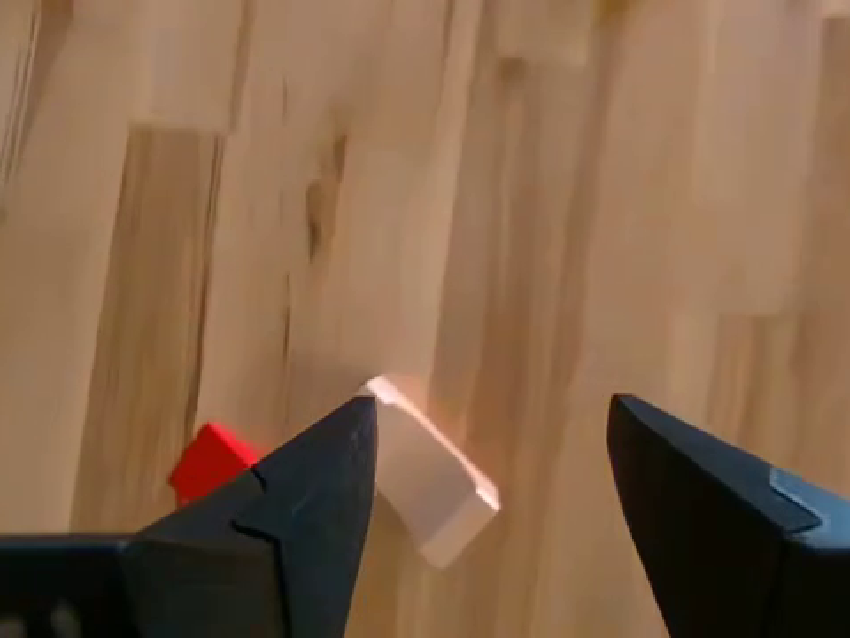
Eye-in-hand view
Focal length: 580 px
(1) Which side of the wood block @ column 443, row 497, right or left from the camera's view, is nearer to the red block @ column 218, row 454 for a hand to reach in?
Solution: Left.
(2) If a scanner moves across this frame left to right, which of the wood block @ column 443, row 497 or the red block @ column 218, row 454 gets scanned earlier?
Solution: The red block.
